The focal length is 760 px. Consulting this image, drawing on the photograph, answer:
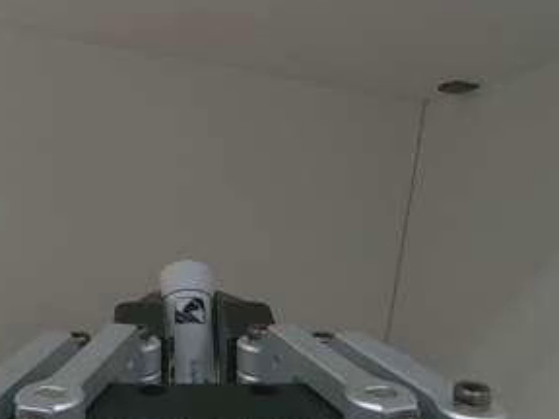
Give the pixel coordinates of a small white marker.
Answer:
(185,322)

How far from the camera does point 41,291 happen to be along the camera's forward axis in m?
0.36

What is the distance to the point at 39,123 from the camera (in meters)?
0.35

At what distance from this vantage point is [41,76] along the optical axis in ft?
1.15

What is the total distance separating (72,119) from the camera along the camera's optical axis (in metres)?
0.36

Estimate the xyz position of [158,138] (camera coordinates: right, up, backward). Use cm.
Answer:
(-5.9, 3.5, -36.4)

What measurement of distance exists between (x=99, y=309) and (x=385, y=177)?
0.15 m

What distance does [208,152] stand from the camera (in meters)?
0.37

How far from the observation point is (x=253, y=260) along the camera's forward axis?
37.6 centimetres

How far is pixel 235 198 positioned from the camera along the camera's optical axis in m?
0.37

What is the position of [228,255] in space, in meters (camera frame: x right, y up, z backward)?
(-0.026, -0.022, -0.374)

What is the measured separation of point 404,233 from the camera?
0.39 meters
